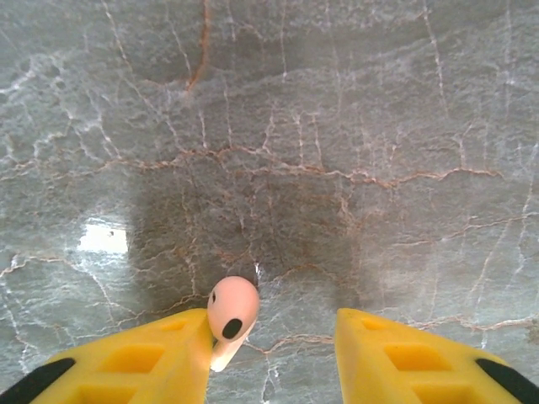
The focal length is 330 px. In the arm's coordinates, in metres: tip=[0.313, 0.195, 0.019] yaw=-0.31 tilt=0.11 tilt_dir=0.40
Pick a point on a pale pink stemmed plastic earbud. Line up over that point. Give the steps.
Pale pink stemmed plastic earbud: at (234, 302)
Going straight down, the gripper lands at: (272, 313)
Error right in the picture ≈ -0.011 m
Error up in the picture ≈ 0.010 m
Picture right, in the arm's axes = (cos(yaw), sin(yaw)) = (cos(-0.31), sin(-0.31)) = (0.952, -0.305)
Picture up, in the arm's axes = (-sin(yaw), cos(yaw)) = (0.305, 0.952)
Move = error right × picture right + error up × picture up = -0.011 × (0.952, -0.305) + 0.010 × (0.305, 0.952) = (-0.007, 0.013) m
New position = tip + move = (0.313, 0.195) + (-0.007, 0.013) = (0.306, 0.208) m
Length of the move = √((-0.007)² + 0.013²) = 0.015 m
Already lined up (within 0.02 m)? 0.015 < 0.02, so yes
